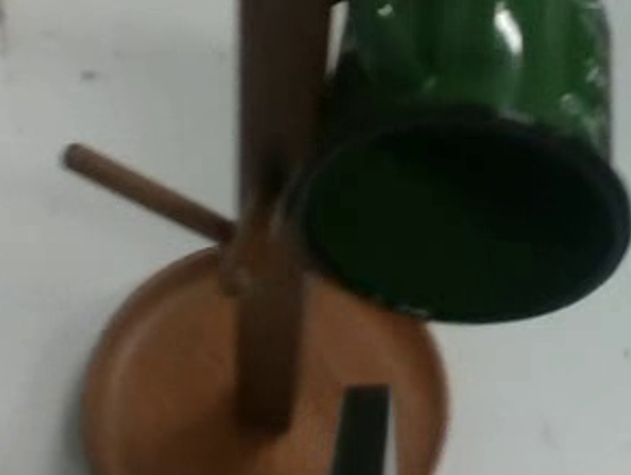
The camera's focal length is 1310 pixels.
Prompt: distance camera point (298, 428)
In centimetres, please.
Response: 54.0

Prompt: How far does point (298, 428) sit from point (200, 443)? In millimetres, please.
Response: 39

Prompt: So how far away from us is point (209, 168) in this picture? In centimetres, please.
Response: 62.1

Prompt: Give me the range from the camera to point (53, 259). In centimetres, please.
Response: 59.4

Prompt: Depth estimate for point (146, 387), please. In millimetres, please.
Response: 547

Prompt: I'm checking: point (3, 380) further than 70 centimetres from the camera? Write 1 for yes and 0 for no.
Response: 0

